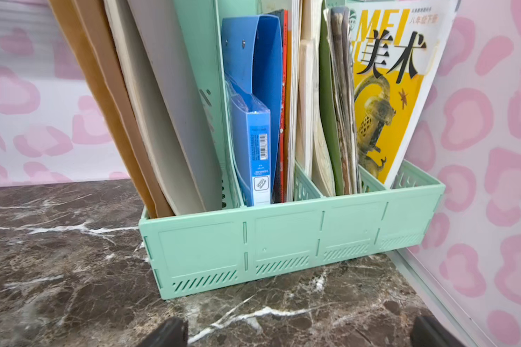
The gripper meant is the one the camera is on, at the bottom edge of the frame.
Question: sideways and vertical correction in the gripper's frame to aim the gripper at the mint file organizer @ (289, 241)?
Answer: left: 0.007 m and down: 0.061 m

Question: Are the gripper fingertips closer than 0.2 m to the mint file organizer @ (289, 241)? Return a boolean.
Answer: true

